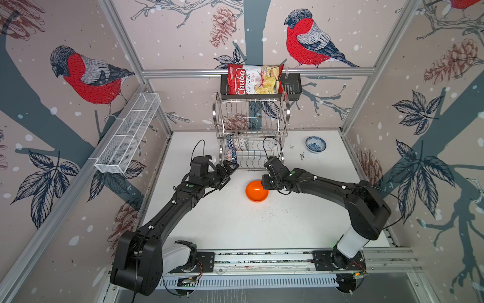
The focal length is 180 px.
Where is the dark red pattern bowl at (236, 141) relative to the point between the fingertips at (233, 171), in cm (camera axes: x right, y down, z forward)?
0.3, -13.9, 16.9
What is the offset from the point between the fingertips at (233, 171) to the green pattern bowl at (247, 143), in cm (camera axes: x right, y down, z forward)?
6.0, -13.4, 27.7
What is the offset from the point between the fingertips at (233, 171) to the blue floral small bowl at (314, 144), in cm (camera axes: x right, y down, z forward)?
48.2, -12.7, 31.0
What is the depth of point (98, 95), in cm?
71.8
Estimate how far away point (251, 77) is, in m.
0.899
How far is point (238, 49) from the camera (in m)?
0.916
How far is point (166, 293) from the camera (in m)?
0.680
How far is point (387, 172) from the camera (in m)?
0.900
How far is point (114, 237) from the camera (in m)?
0.765
